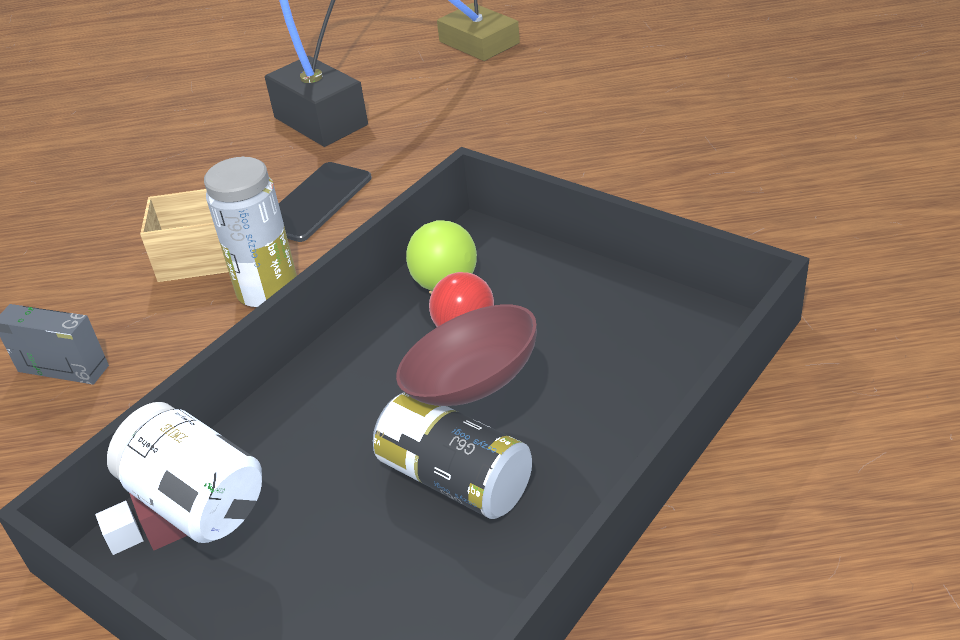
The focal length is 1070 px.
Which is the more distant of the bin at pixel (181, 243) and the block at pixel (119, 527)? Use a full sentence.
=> Comparing the bin at pixel (181, 243) with the block at pixel (119, 527), the object at greater depth is the bin.
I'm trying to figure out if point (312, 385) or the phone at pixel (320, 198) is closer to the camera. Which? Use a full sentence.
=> Looking at point (312, 385) and the phone at pixel (320, 198), the camera sits closer to point (312, 385).
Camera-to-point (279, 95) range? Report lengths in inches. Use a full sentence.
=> Point (279, 95) appears at a camera distance of 53.6 in.
